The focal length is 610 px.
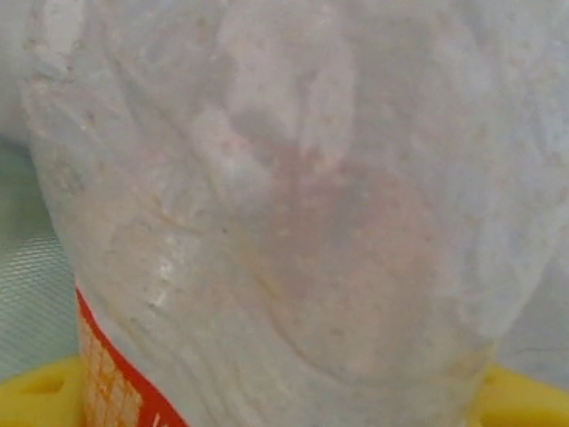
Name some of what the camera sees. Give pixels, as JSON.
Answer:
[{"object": "clear orange-labelled bottle", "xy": [323, 184]}]

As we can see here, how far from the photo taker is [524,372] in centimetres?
25.2

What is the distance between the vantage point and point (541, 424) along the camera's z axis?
7.3 cm

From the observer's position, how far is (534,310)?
9.84 inches

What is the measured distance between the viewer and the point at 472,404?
0.250 feet
